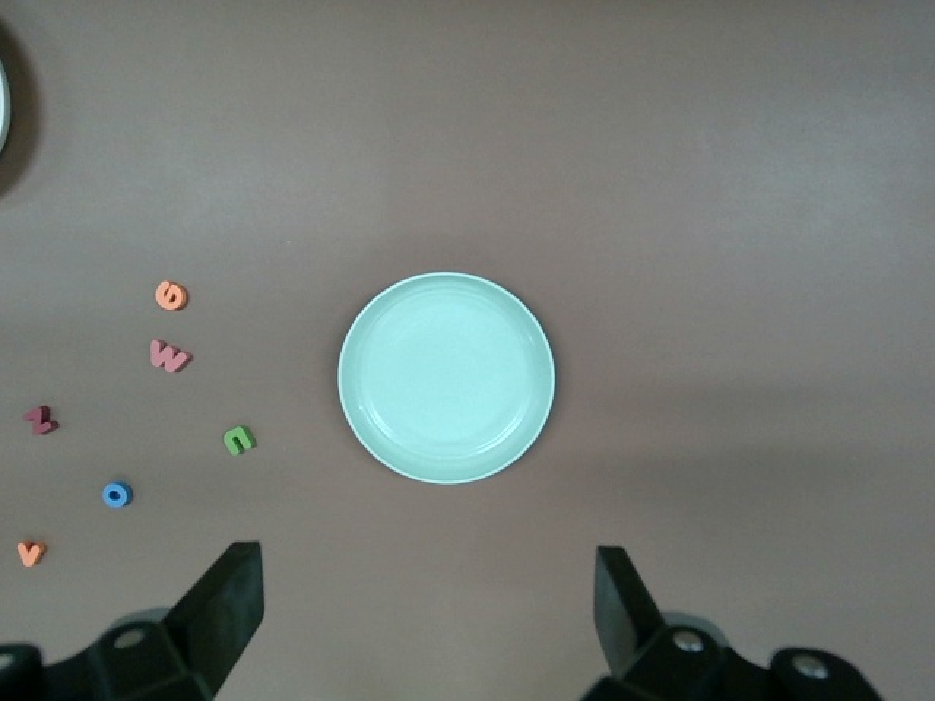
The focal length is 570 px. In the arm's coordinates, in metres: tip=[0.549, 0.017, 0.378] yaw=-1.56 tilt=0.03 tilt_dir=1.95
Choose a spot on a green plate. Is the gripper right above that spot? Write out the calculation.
Green plate: at (446, 377)
Going straight down, the gripper lands at: (466, 365)
Error right in the image ≈ -0.019 m
Error up in the image ≈ -0.012 m
Image right, in the arm's axes = (cos(yaw), sin(yaw)) = (cos(-1.56), sin(-1.56)) = (0.011, -1.000)
Image up, in the arm's axes = (-sin(yaw), cos(yaw)) = (1.000, 0.011)
Move = error right * image right + error up * image up = -0.019 * (0.011, -1.000) + (-0.012) * (1.000, 0.011) = (-0.012, 0.019) m
New position = tip + move = (0.549, 0.017) + (-0.012, 0.019) = (0.537, 0.036) m
Distance to move = sqrt((-0.012)^2 + 0.019^2) = 0.022 m
Lined up (within 0.02 m)? 0.022 >= 0.02, so no
